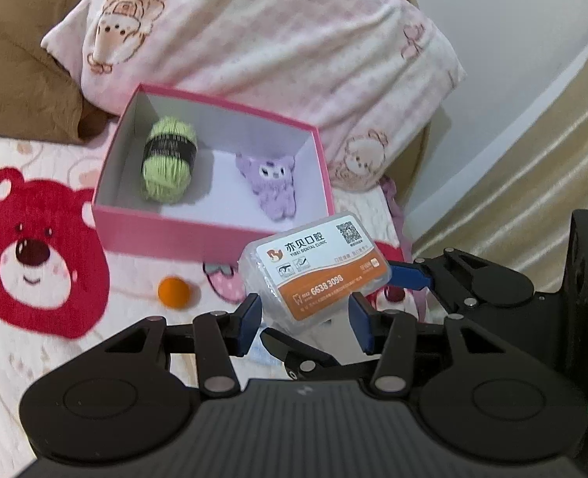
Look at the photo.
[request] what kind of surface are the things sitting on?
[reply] they're on a light, patterned fabric that looks like bedding, with a pillow at the back.
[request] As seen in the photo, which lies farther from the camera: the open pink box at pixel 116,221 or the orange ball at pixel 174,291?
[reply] The orange ball
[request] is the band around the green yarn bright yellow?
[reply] no, the band around the green yarn is black.
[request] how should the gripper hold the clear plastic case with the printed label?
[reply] gently by its sides, without squeezing hard
